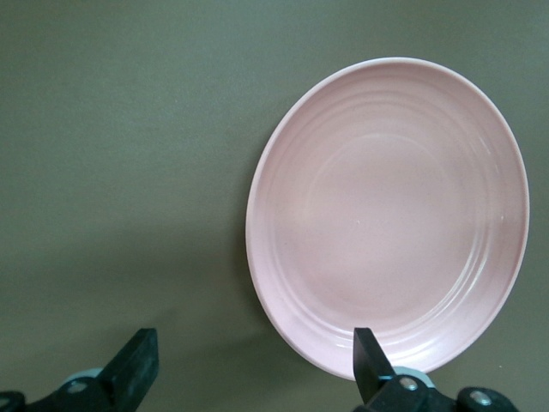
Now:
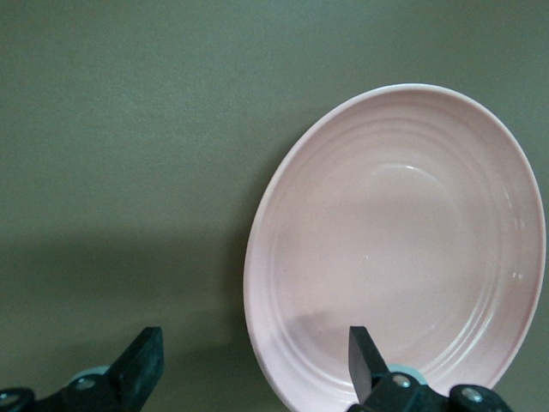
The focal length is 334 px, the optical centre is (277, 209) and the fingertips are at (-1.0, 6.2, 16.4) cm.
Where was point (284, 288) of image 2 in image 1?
[287, 259]
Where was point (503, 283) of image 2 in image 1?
[494, 227]
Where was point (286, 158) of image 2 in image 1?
[268, 146]
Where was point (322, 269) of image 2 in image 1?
[319, 238]
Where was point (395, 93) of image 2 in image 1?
[361, 70]
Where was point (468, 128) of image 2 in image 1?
[439, 90]
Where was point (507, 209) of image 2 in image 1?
[487, 157]
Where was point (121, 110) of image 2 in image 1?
[123, 129]
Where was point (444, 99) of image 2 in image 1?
[411, 68]
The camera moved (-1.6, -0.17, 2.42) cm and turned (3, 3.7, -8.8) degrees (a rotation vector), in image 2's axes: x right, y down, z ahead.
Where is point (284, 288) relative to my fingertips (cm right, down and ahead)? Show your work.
Same point in image 1: (287, 259)
Lens distortion: small
Without the rotation = (287, 259) rotated by (-3, -3.7, 8.8) degrees = (256, 276)
Shift in x = 256 − 284 = -28 px
Pixels from centre = 256 − 277 = -21 px
Depth = (focal length × move right − pixels from centre × move ahead) ÷ shift = (334 × (-1.6) − (-21) × 2.42) ÷ (-28) = (-534.4 − (-50.82)) ÷ (-28) = -483.58 ÷ (-28) = 17.3 cm
Right of the camera = (x − centre x) × depth ÷ focal length = (284 − 277) × 17.3 ÷ 334 = 0.4 cm
Down from the camera = (y − centre y) × depth ÷ focal length = (288 − 209) × 17.3 ÷ 334 = 4.1 cm
Offset = (right, down, depth) − fingertips = (0.4, 4.1, 17.3) − (-1.0, 6.2, 16.4) = (1.4, -2.1, 0.9) cm
If I closed now, would that point be between the fingertips? no
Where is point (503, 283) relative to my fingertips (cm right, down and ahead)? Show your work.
Same point in image 1: (494, 227)
Lens distortion: small
Without the rotation = (494, 227) rotated by (-3, -3.7, 8.8) degrees = (460, 274)
Shift in x = 460 − 503 = -43 px
Pixels from centre = 460 − 277 = 183 px
Depth = (focal length × move right − pixels from centre × move ahead) ÷ shift = (334 × (-1.6) − 183 × 2.42) ÷ (-43) = (-534.4 − 442.86) ÷ (-43) = -977.26 ÷ (-43) = 22.7 cm
Right of the camera ≈ 15.6 cm
Down from the camera ≈ 5.1 cm
Offset = (right, down, depth) − fingertips = (15.6, 5.1, 22.7) − (-1.0, 6.2, 16.4) = (16.6, -1.1, 6.3) cm
If I closed now, would that point be between the fingertips? no
